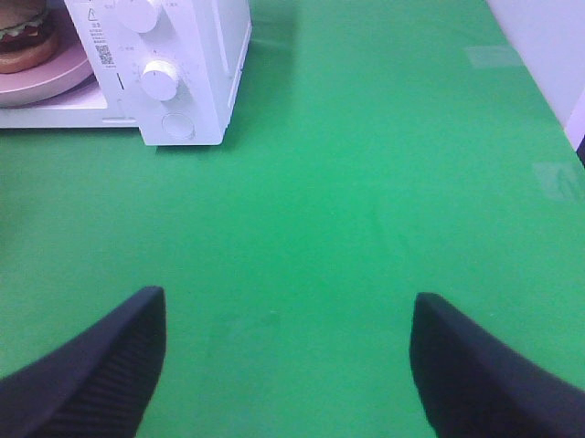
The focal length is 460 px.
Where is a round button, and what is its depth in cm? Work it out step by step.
Position in the image: (134, 20)
Edges: (117, 16), (158, 16)
Size in pixels = 158 - 117 = 41 px
Actual size ~ 3.6 cm
Depth = focal length * actual size / size in pixels = 460 * 3.6 / 41 = 40.4 cm
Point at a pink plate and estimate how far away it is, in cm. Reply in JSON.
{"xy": [68, 67], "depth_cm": 54.3}
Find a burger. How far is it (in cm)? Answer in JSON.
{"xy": [29, 38], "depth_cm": 55.1}
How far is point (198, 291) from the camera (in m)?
0.413
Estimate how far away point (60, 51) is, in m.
0.574
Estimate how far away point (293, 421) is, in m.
0.336
